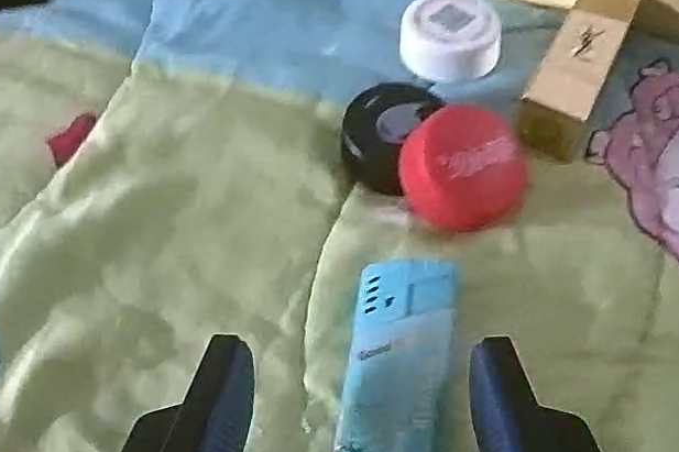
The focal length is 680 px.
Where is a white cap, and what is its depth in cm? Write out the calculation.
Position in the image: (451, 35)
Edges: (398, 37), (502, 37)
Span in the image = 502 - 398 = 104 px
Actual span ≈ 3.0 cm
Distance = focal length × actual span / span in the image = 680 × 3.0 / 104 = 19.6 cm
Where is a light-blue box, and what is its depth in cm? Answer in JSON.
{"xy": [383, 449], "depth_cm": 12.2}
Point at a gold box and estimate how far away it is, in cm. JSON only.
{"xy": [570, 86], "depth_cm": 17.1}
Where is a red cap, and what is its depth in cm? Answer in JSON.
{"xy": [464, 167], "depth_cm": 15.5}
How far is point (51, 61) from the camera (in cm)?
20.3
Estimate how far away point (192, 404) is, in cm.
9.6
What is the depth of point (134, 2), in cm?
21.9
